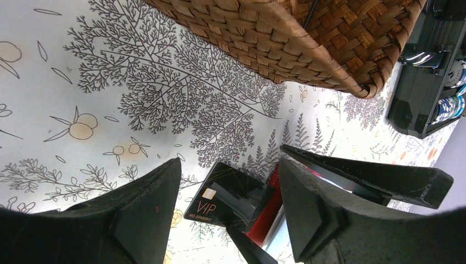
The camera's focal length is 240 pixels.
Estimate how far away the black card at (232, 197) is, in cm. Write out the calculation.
True size: about 5.2 cm
Edges: (216, 224), (246, 174)
Size in pixels = sqrt((246 - 216)^2 + (224 - 174)^2) = 58 px
Depth = focal length * true size / size in pixels = 240 * 5.2 / 58 = 21.5 cm
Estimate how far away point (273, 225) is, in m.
0.24
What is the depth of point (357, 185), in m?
0.17
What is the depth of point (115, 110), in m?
0.13
